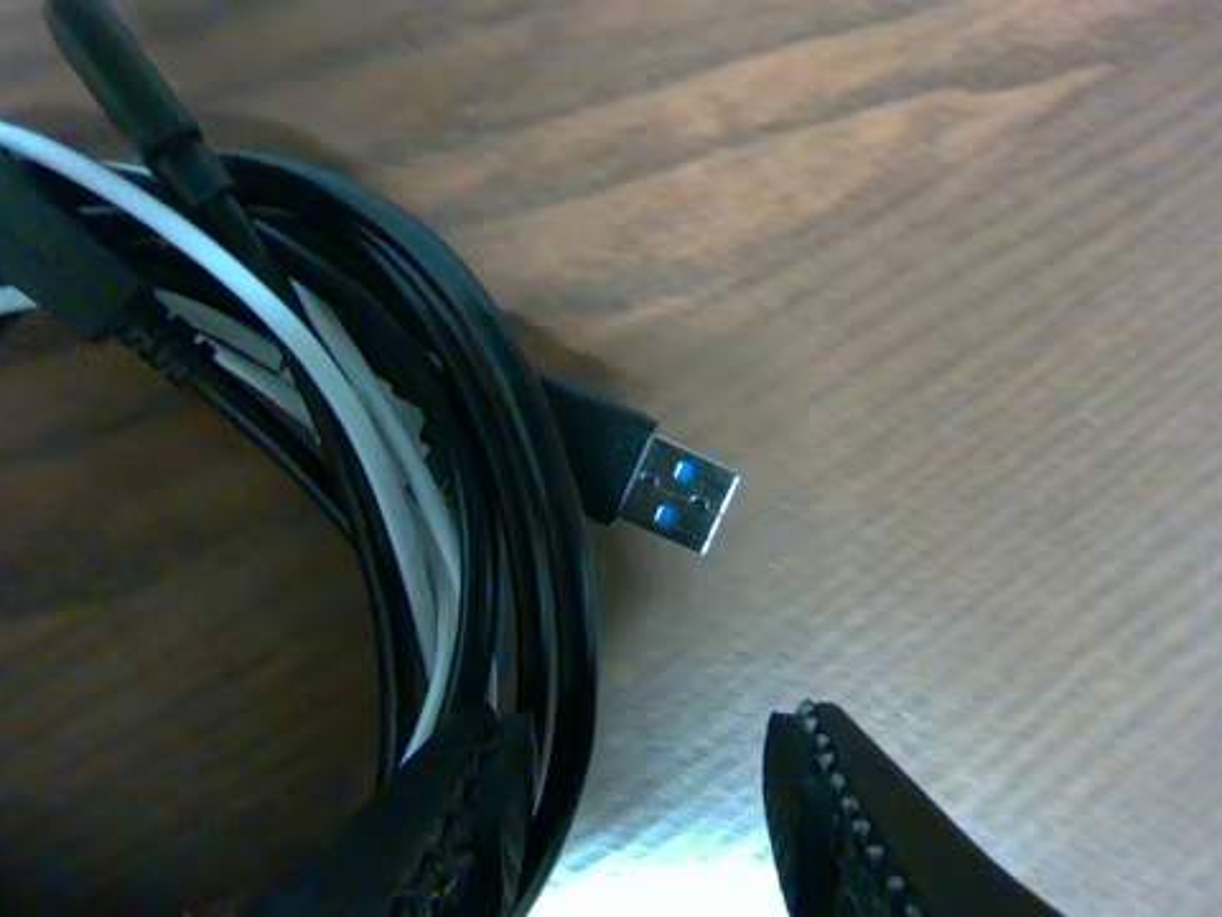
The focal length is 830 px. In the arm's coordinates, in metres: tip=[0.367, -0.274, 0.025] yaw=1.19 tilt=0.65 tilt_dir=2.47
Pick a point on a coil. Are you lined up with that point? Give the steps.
Coil: at (558, 638)
Where the gripper would land, going straight down: (600, 713)
Gap right in the picture ≈ -0.009 m
Gap up in the picture ≈ 0.012 m
Picture right, in the arm's axes = (cos(yaw), sin(yaw)) = (cos(1.19), sin(1.19)) = (0.372, 0.928)
Picture up, in the arm's axes = (-sin(yaw), cos(yaw)) = (-0.928, 0.372)
Move = gap right * picture right + gap up * picture up = -0.009 * (0.372, 0.928) + 0.012 * (-0.928, 0.372) = (-0.014, -0.004) m
Goal = tip + move = (0.367, -0.274) + (-0.014, -0.004) = (0.353, -0.278) m
Length of the move = sqrt((-0.014)^2 + (-0.004)^2) = 0.015 m
Lined up (within 0.02 m)? 0.015 < 0.02, so yes
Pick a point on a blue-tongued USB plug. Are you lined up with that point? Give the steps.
Blue-tongued USB plug: at (681, 492)
Where the gripper would land, going straight down: (600, 713)
Gap right in the picture ≈ 0.009 m
Gap up in the picture ≈ 0.032 m
Picture right, in the arm's axes = (cos(yaw), sin(yaw)) = (cos(1.19), sin(1.19)) = (0.372, 0.928)
Picture up, in the arm's axes = (-sin(yaw), cos(yaw)) = (-0.928, 0.372)
Move = gap right * picture right + gap up * picture up = 0.009 * (0.372, 0.928) + 0.032 * (-0.928, 0.372) = (-0.026, 0.020) m
Goal = tip + move = (0.367, -0.274) + (-0.026, 0.020) = (0.341, -0.254) m
Length of the move = sqrt((-0.026)^2 + 0.020^2) = 0.033 m
Lined up (within 0.02 m)? 0.033 >= 0.02, so no
